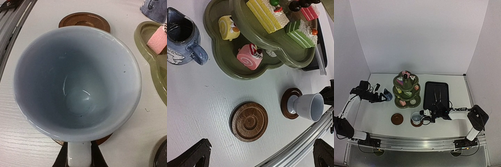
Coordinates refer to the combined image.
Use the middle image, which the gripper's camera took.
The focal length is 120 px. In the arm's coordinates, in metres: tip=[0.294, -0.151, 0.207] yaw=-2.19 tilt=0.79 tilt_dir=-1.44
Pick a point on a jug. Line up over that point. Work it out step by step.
Jug: pixel (176, 52)
Where the gripper would land: (208, 112)
Gap right in the image ≈ -0.076 m
Gap up in the image ≈ 0.112 m
Image right, in the arm's axes = (cos(yaw), sin(yaw)) = (cos(-2.19), sin(-2.19)) = (-0.580, -0.814)
Image up, in the arm's axes = (-sin(yaw), cos(yaw)) = (0.814, -0.580)
Move = gap right × image right + gap up × image up = -0.076 × (-0.580, -0.814) + 0.112 × (0.814, -0.580) = (0.135, -0.003) m
Goal = tip + move = (0.294, -0.151) + (0.135, -0.003) = (0.429, -0.154) m
Length of the move = √(0.135² + (-0.003)²) = 0.135 m
Lined up before the move (within 0.02 m)? 0.135 ≥ 0.02, so no
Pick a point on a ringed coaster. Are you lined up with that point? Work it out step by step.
Ringed coaster: pixel (248, 121)
Where the gripper would land: (208, 112)
Gap right in the image ≈ 0.104 m
Gap up in the image ≈ -0.030 m
Image right, in the arm's axes = (cos(yaw), sin(yaw)) = (cos(-2.19), sin(-2.19)) = (-0.580, -0.814)
Image up, in the arm's axes = (-sin(yaw), cos(yaw)) = (0.814, -0.580)
Move = gap right × image right + gap up × image up = 0.104 × (-0.580, -0.814) + (-0.030) × (0.814, -0.580) = (-0.085, -0.067) m
Goal = tip + move = (0.294, -0.151) + (-0.085, -0.067) = (0.209, -0.218) m
Length of the move = √((-0.085)² + (-0.067)²) = 0.108 m
Lined up (within 0.02 m)? 0.108 ≥ 0.02, so no
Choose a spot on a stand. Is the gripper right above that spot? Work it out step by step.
Stand: pixel (217, 54)
Where the gripper would land: (208, 112)
Gap right in the image ≈ 0.013 m
Gap up in the image ≈ 0.132 m
Image right, in the arm's axes = (cos(yaw), sin(yaw)) = (cos(-2.19), sin(-2.19)) = (-0.580, -0.814)
Image up, in the arm's axes = (-sin(yaw), cos(yaw)) = (0.814, -0.580)
Move = gap right × image right + gap up × image up = 0.013 × (-0.580, -0.814) + 0.132 × (0.814, -0.580) = (0.100, -0.087) m
Goal = tip + move = (0.294, -0.151) + (0.100, -0.087) = (0.394, -0.238) m
Length of the move = √(0.100² + (-0.087)²) = 0.133 m
Lined up (within 0.02 m)? 0.133 ≥ 0.02, so no
